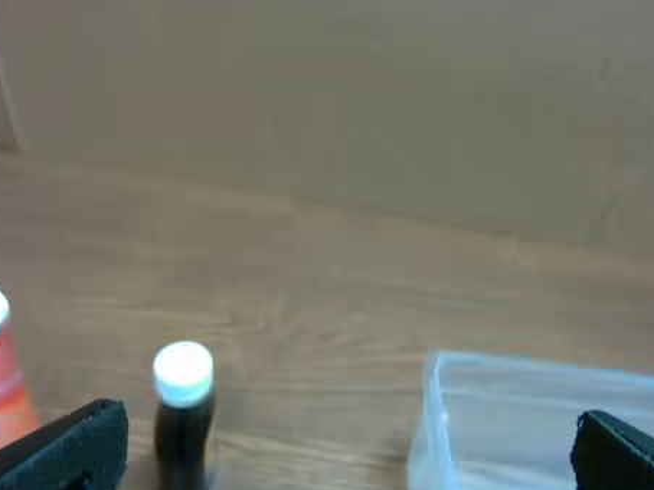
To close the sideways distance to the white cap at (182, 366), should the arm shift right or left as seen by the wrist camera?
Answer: left
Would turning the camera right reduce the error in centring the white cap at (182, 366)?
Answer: no
